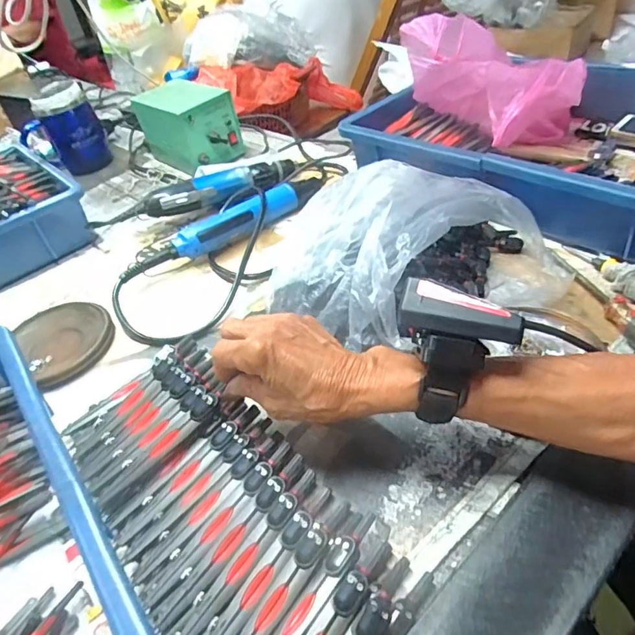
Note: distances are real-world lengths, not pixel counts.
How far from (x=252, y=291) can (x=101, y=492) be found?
252mm

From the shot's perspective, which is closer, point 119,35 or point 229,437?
point 229,437

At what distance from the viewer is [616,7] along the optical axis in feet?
3.03

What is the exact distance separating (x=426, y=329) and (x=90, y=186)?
73.9cm

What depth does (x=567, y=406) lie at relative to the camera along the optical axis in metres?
0.28

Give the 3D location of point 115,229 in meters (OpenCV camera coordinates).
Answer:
(-0.271, -0.118, 0.677)

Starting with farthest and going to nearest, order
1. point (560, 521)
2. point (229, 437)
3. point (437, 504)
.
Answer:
point (229, 437), point (437, 504), point (560, 521)

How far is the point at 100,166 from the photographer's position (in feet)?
2.82

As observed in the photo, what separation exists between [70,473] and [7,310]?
0.36 meters

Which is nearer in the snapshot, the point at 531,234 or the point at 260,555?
the point at 260,555

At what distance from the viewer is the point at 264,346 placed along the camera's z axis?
321 millimetres

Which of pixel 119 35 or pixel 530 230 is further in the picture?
pixel 119 35

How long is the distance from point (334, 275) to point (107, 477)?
0.24 meters

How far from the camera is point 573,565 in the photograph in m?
0.28

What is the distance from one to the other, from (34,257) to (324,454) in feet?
1.52

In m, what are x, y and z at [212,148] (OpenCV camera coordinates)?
(-0.158, -0.255, 0.763)

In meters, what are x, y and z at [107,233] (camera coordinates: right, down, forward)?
(-0.281, -0.112, 0.675)

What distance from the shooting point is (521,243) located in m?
0.50

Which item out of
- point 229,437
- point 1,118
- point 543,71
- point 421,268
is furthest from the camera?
point 1,118

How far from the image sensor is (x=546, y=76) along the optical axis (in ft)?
1.76

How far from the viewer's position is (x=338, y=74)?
5.179ft

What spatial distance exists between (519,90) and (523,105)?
0.086ft

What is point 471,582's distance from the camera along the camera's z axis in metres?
0.28
